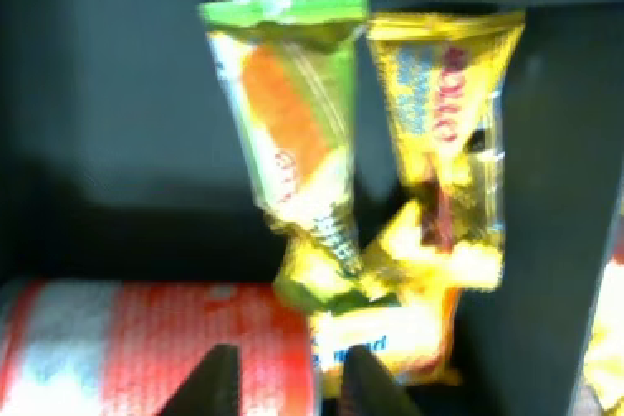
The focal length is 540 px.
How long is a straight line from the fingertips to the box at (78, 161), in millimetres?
142 millimetres away.
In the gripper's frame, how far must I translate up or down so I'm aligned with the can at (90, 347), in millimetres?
It's 46 millimetres down in the gripper's frame.
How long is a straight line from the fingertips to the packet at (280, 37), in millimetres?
121 millimetres away.
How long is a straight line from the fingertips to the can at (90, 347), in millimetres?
92 millimetres away.
